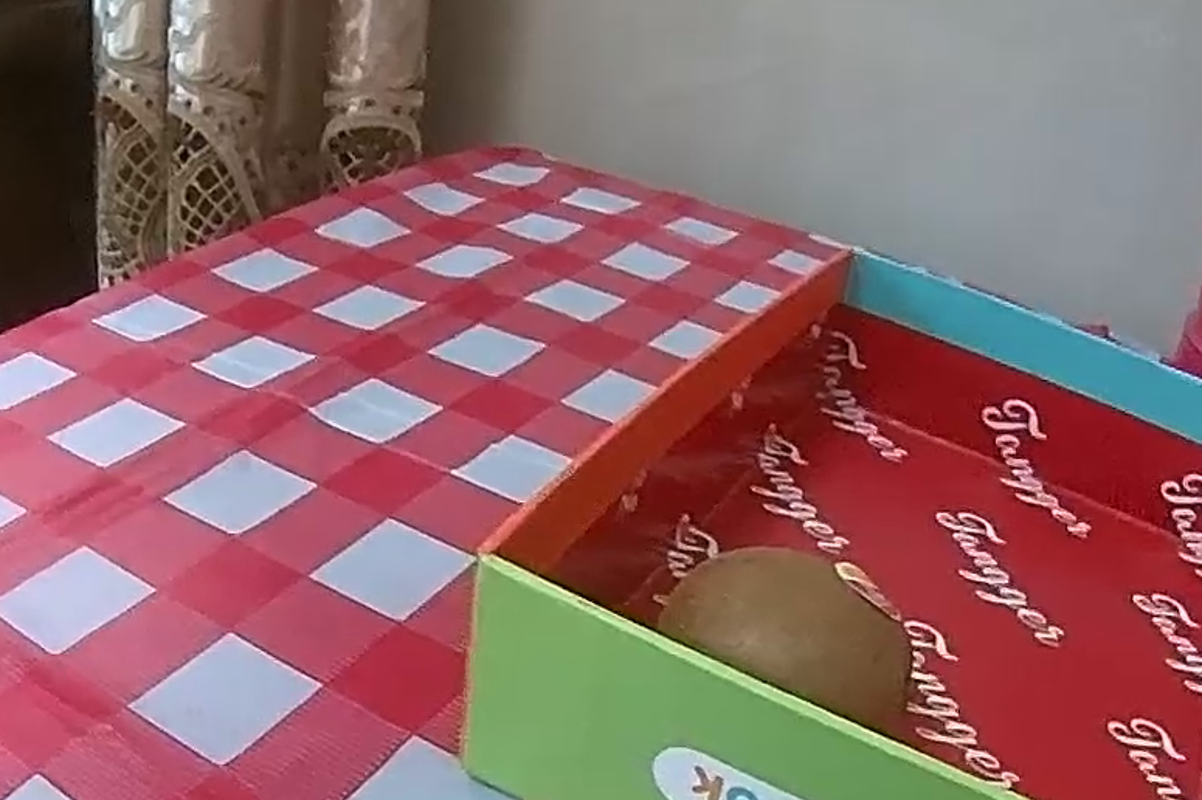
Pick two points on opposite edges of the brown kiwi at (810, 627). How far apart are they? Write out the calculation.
Real size ≈ 5.1 cm
Endpoints: (689, 574), (911, 672)
Size in pixels = √((911 - 689)² + (672 - 574)²) = 243 px
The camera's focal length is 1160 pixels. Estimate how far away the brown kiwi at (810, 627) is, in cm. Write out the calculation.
Distance = focal length × real size / size in pixels = 1160 × 5.1 / 243 = 24.3 cm
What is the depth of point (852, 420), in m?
0.396
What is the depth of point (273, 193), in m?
0.628
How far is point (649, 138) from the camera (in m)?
0.633
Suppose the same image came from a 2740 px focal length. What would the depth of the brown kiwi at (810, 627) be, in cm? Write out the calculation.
Distance = focal length × real size / size in pixels = 2740 × 5.1 / 243 = 57.5 cm
